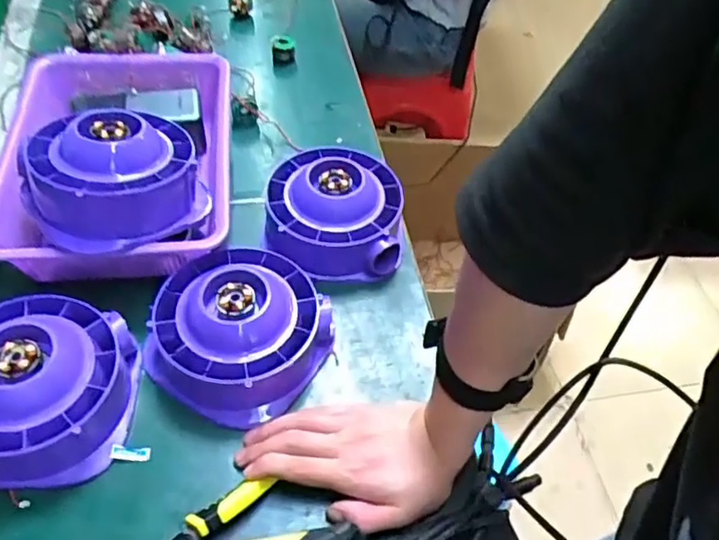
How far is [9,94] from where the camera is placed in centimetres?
66.2

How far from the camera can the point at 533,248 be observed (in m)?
0.285

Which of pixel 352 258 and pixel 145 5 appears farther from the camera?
pixel 145 5

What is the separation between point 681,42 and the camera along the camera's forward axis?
0.751ft

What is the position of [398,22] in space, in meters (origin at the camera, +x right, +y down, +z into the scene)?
(0.068, -0.426, 1.056)

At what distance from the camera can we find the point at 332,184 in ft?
1.813

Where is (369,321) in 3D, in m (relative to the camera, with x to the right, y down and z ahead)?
(0.008, 0.046, 0.543)

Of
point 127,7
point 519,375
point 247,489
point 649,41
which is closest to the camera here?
point 649,41

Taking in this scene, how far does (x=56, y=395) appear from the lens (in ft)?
1.398

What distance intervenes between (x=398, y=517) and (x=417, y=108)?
109.0 centimetres

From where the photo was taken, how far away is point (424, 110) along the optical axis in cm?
136.8

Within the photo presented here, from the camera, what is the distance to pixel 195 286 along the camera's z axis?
488mm

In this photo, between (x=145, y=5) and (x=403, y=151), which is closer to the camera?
(x=145, y=5)

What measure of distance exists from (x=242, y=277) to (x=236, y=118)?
0.267 meters

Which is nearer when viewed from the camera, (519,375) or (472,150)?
(519,375)

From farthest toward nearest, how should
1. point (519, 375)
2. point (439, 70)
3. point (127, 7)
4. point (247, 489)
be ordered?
point (439, 70)
point (127, 7)
point (247, 489)
point (519, 375)

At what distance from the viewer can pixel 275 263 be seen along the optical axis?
523 millimetres

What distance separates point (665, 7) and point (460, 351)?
0.720 ft

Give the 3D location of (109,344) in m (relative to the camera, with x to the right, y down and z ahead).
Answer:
(-0.189, 0.056, 0.465)

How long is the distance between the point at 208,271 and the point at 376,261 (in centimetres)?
14.7

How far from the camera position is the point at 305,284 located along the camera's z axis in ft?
1.650

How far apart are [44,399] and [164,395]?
0.295ft

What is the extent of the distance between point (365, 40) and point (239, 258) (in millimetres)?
701
